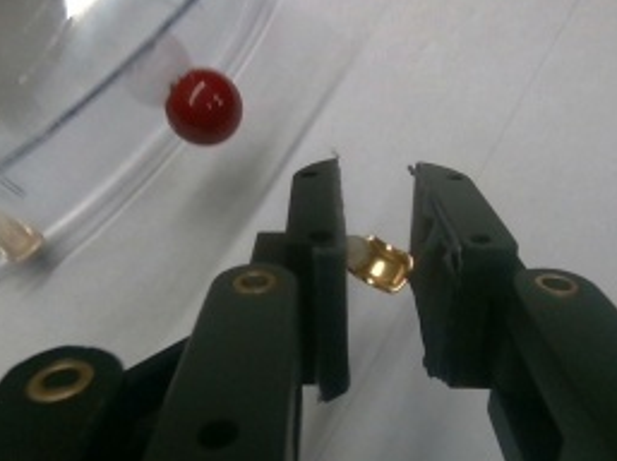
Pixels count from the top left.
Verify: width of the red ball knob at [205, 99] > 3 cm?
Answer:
no
